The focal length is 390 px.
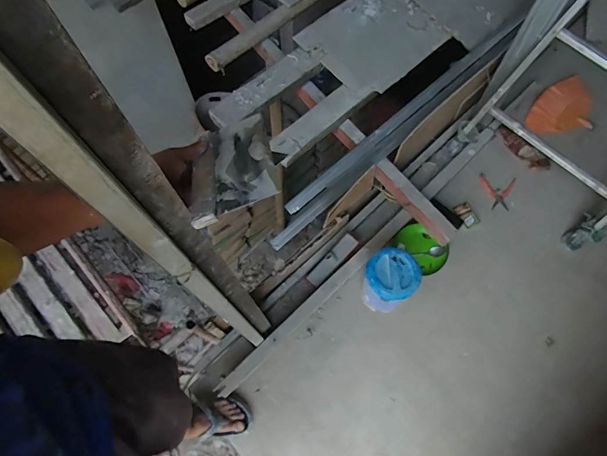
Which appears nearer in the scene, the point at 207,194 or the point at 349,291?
the point at 207,194

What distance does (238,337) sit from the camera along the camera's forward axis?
1325 mm

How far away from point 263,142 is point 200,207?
127mm

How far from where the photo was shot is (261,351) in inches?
49.90

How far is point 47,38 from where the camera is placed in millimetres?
248

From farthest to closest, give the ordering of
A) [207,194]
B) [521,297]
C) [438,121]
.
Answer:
[438,121]
[521,297]
[207,194]

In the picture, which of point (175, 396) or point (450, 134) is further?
point (450, 134)

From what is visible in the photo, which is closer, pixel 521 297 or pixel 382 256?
pixel 382 256

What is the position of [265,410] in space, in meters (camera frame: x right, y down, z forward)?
(-0.122, 0.586, 1.265)

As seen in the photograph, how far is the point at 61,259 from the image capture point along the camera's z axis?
63.01 inches

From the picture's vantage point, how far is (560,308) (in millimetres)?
1361

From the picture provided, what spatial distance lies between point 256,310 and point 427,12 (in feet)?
4.647

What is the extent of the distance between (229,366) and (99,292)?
69.2cm

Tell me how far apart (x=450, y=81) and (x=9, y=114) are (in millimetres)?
1532

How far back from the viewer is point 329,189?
1.423m

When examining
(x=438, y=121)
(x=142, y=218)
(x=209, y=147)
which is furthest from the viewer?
(x=438, y=121)

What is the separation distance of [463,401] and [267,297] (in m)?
0.720

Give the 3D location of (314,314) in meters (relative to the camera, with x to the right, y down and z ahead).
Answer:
(0.039, 0.296, 1.354)

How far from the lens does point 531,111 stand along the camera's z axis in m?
1.646

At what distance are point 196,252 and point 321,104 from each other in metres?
1.021

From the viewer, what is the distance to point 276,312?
139.7cm

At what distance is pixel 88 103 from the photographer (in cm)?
29.7

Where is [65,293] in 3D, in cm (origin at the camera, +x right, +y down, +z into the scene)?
(-95.8, 26.3, 158.9)
